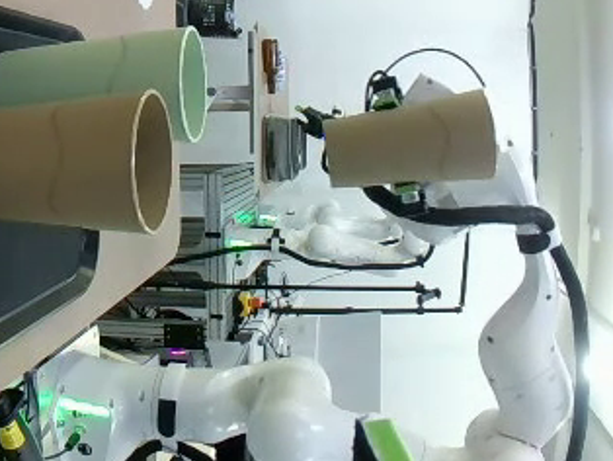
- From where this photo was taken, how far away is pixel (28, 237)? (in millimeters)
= 570
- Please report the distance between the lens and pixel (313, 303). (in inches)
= 105.7
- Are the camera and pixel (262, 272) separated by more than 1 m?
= yes
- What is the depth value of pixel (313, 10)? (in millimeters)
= 2932
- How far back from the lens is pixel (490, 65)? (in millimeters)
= 2954
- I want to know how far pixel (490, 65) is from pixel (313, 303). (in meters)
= 1.277
